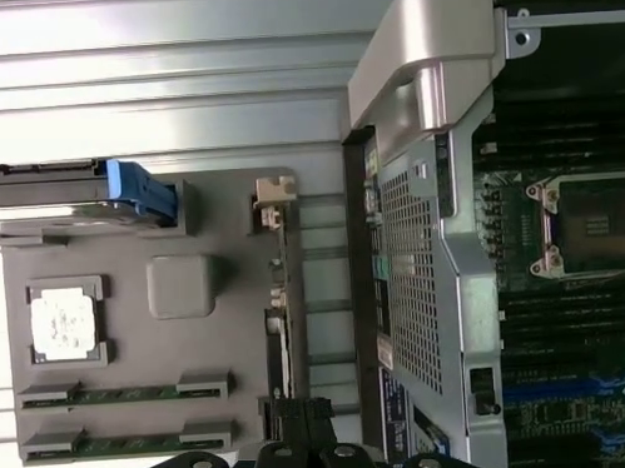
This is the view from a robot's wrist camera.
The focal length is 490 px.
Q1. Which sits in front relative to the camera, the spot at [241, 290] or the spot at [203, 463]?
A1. the spot at [203, 463]

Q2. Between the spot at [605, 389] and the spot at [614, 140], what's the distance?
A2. 0.18 m

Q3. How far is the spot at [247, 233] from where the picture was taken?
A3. 0.33 m

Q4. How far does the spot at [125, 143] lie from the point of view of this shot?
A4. 0.36 m

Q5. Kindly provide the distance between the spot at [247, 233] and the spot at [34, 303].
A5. 0.16 m

